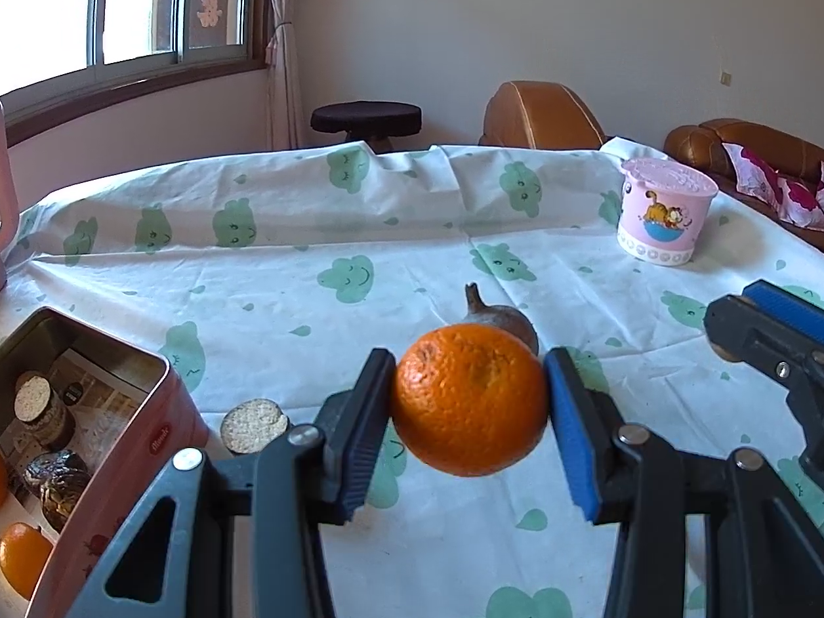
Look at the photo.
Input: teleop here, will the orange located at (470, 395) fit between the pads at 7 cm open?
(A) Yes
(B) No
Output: (A) Yes
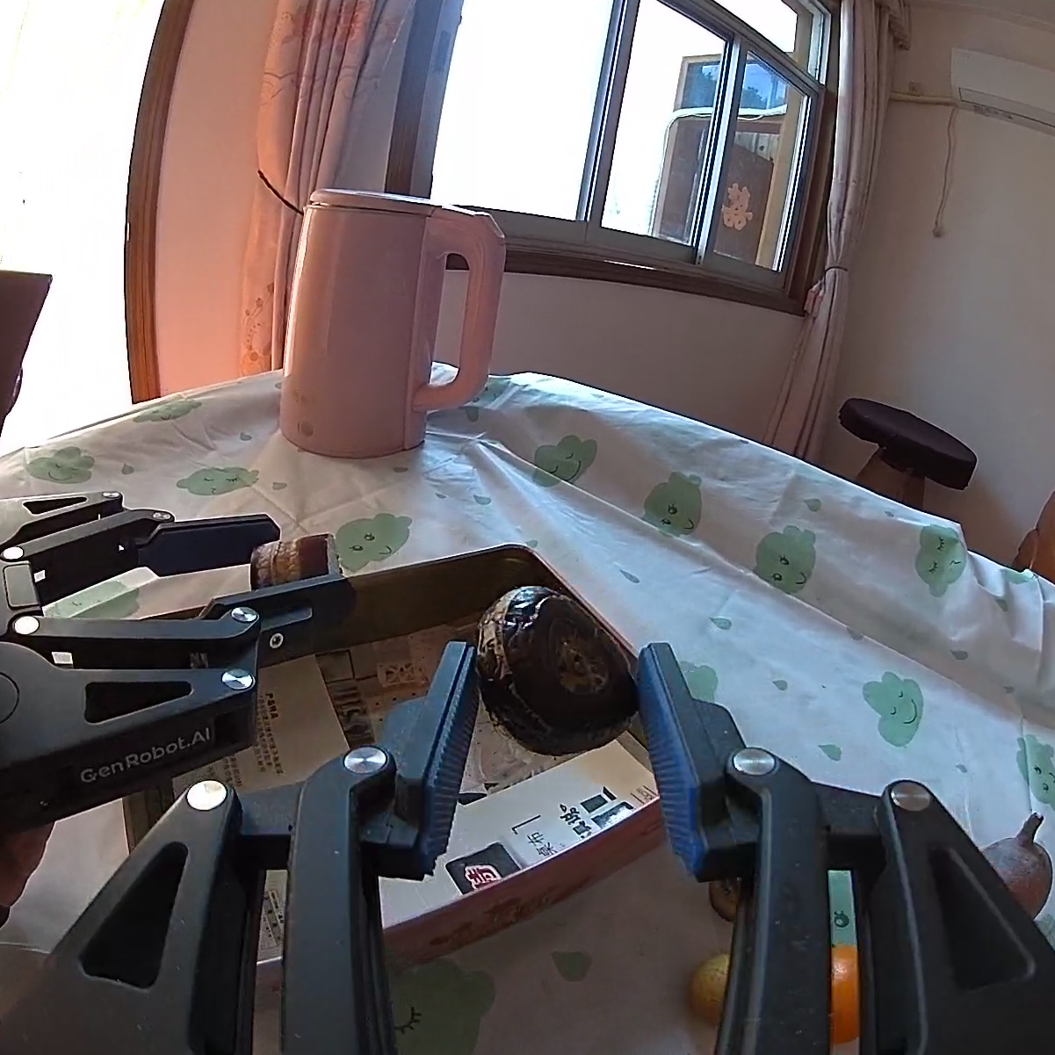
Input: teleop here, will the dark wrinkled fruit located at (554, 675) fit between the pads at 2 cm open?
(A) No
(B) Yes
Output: (A) No
